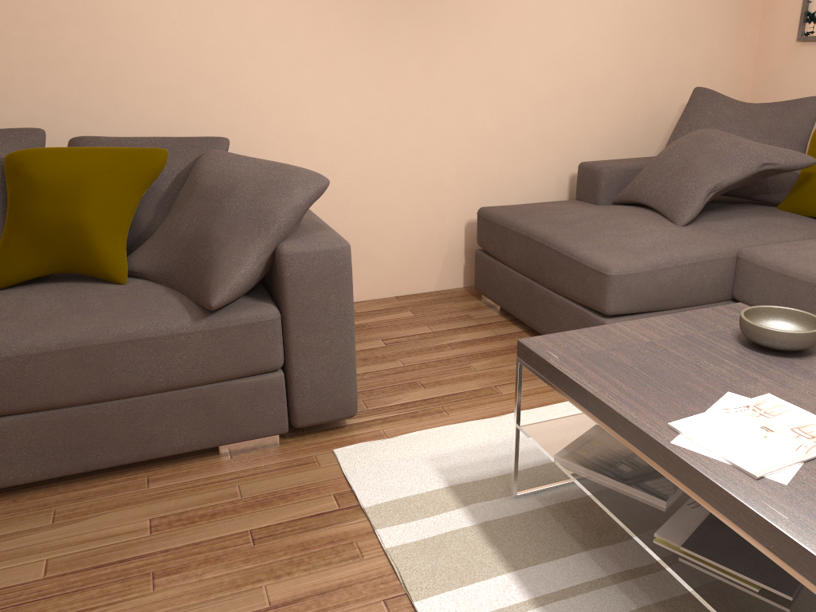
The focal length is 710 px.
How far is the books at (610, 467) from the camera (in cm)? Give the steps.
Endpoints: (574, 439), (665, 511)
True span ≈ 32.7 cm
Span in pixels = √((665 − 574)² + (511 − 439)²) = 116 px
Depth = focal length × true span ÷ span in pixels = 710 × 32.7 ÷ 116 = 200.1 cm
